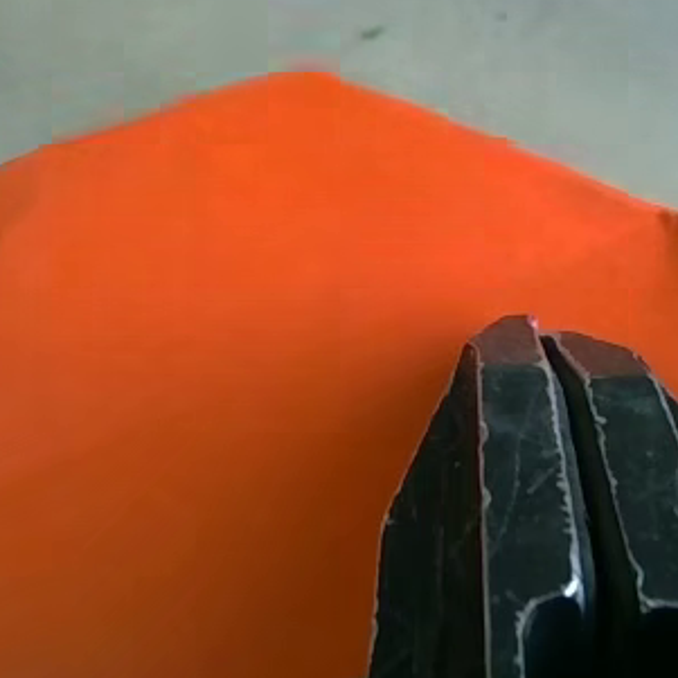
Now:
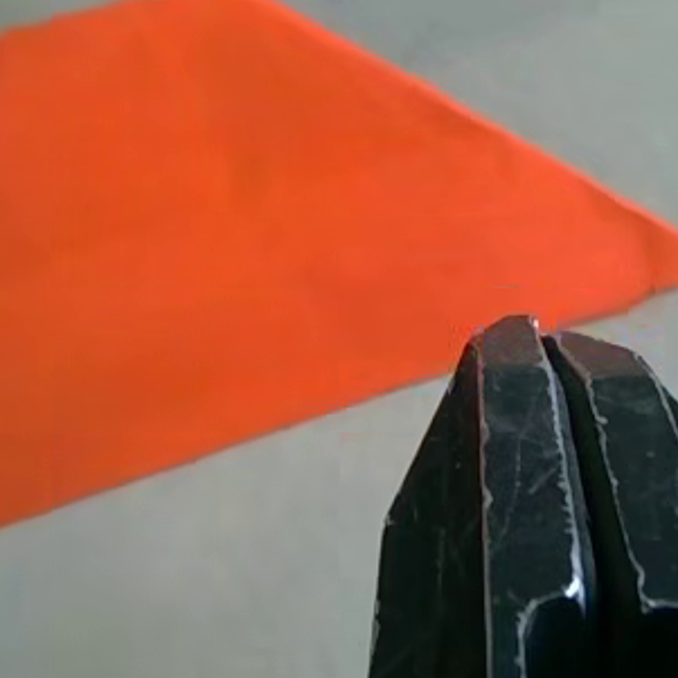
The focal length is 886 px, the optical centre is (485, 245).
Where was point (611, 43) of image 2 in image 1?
out of view
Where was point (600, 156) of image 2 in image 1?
out of view
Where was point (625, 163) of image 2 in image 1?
out of view
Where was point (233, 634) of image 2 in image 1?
out of view
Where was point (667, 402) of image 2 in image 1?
on the gripper
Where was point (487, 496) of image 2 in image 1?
on the gripper
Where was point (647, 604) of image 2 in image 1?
on the gripper
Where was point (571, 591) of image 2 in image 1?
on the gripper
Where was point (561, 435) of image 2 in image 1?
on the gripper
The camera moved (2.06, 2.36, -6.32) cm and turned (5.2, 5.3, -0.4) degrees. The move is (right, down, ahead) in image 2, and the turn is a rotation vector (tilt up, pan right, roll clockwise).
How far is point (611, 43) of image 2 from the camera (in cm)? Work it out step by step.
Match in image 1: out of view, so can't triangulate
Estimated depth ≈ 21.8 cm
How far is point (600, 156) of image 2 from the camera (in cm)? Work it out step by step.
Match in image 1: out of view, so can't triangulate
Estimated depth ≈ 19.1 cm
